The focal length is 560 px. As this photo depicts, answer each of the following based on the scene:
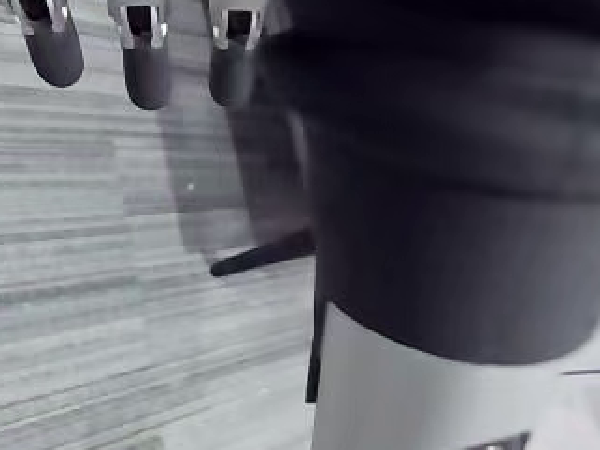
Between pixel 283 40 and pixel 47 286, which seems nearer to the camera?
pixel 283 40

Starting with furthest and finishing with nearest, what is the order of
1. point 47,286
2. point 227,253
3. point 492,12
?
point 227,253 > point 47,286 > point 492,12

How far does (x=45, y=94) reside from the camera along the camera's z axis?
666mm

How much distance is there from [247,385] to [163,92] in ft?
2.21

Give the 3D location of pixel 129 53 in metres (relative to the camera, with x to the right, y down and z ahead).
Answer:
(-0.048, -0.049, 0.152)

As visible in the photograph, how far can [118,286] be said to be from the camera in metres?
0.68

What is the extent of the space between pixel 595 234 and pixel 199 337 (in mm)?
731

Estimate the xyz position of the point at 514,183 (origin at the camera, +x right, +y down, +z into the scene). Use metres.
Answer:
(0.018, -0.004, 0.048)

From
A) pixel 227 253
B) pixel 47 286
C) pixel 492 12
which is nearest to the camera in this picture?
pixel 492 12

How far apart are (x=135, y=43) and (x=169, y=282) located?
615 millimetres

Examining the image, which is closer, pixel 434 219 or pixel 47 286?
pixel 434 219

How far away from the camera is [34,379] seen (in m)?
0.59

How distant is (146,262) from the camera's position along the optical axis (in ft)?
2.36

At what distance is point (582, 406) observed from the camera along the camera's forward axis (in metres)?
0.88

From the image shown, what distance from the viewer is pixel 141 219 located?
0.72 m

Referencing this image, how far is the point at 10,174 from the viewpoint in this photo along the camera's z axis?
24.24 inches

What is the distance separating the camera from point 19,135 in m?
0.63

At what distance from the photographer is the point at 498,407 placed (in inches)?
2.31

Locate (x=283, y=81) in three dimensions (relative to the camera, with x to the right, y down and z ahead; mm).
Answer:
(-2, -15, 57)

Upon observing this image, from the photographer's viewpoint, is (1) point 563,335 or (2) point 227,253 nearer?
(1) point 563,335

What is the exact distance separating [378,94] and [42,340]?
643 mm

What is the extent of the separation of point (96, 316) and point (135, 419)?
0.13m

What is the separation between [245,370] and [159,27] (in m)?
0.70
